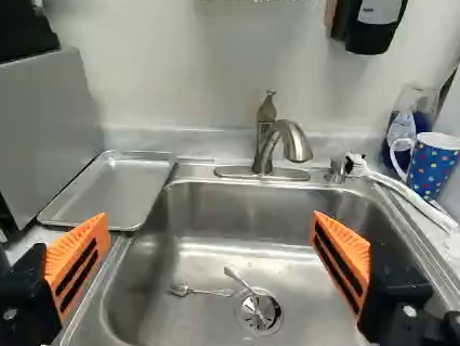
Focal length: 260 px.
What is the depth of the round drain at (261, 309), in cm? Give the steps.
Actual span ≈ 9.4 cm
Edge pixels: (249, 329), (271, 295)
Span in the image = √((271 - 249)² + (329 - 295)²) = 40 px
Depth = focal length · actual span / span in the image = 260 · 9.4 / 40 = 61.1 cm
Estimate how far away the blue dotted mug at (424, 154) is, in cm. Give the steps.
Actual span ≈ 13.0 cm
Edge pixels: (406, 182), (439, 133)
Span in the image = √((439 - 406)² + (182 - 133)²) = 59 px
Depth = focal length · actual span / span in the image = 260 · 13.0 / 59 = 57.3 cm
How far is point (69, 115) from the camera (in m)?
0.630
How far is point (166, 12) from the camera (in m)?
0.646
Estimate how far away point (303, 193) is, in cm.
67.3
